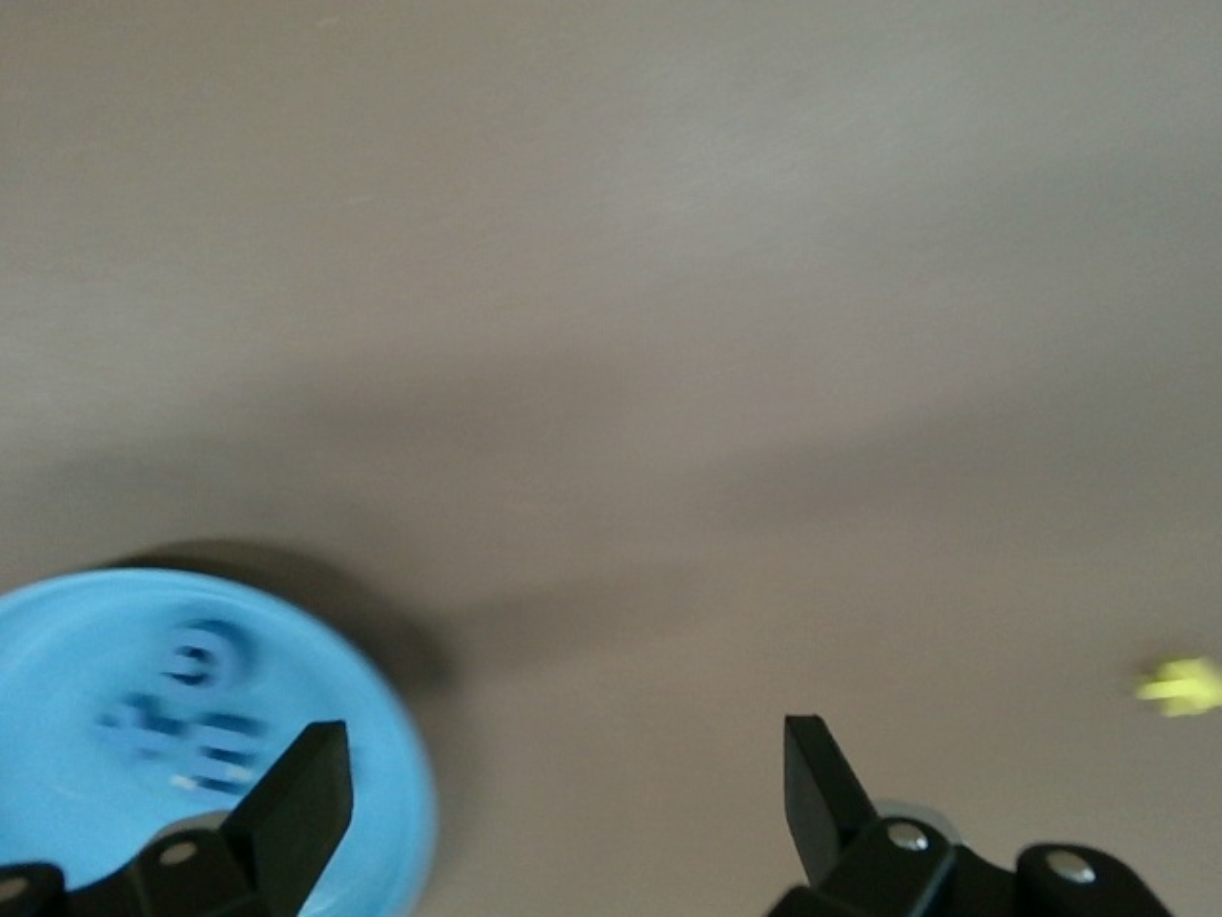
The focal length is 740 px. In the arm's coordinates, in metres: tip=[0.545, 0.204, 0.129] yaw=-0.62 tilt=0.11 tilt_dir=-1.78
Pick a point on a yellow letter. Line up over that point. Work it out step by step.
Yellow letter: pixel (1180, 686)
Spot straight below the gripper: (569, 538)
Gap right in the image ≈ 0.269 m
Gap up in the image ≈ -0.079 m
Image right, in the arm's axes = (cos(yaw), sin(yaw)) = (cos(-0.62), sin(-0.62)) = (0.814, -0.581)
Image up, in the arm's axes = (-sin(yaw), cos(yaw)) = (0.581, 0.814)
Move = gap right × image right + gap up × image up = 0.269 × (0.814, -0.581) + (-0.079) × (0.581, 0.814) = (0.173, -0.221) m
Target = tip + move = (0.545, 0.204) + (0.173, -0.221) = (0.718, -0.017) m
Length of the move = √(0.173² + (-0.221)²) = 0.281 m
Lined up before moving (within 0.02 m)? 0.281 ≥ 0.02, so no
